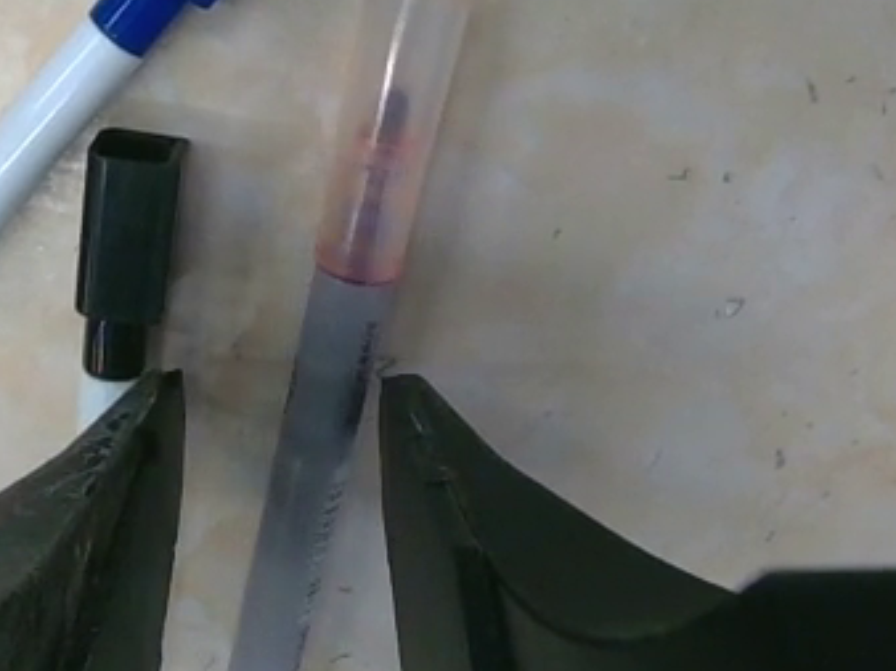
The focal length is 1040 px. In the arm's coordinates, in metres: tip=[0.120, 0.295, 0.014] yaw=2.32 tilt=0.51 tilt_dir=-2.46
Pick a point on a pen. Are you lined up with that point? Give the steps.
Pen: at (412, 22)
Where the gripper would land: (283, 369)
Error right in the image ≈ 0.017 m
Error up in the image ≈ 0.050 m
Image right, in the arm's axes = (cos(yaw), sin(yaw)) = (cos(2.32), sin(2.32)) = (-0.681, 0.732)
Image up, in the arm's axes = (-sin(yaw), cos(yaw)) = (-0.732, -0.681)
Move = error right × image right + error up × image up = 0.017 × (-0.681, 0.732) + 0.050 × (-0.732, -0.681) = (-0.048, -0.022) m
New position = tip + move = (0.120, 0.295) + (-0.048, -0.022) = (0.072, 0.273) m
Distance to move = √((-0.048)² + (-0.022)²) = 0.053 m
Lined up (within 0.02 m)? 0.053 ≥ 0.02, so no
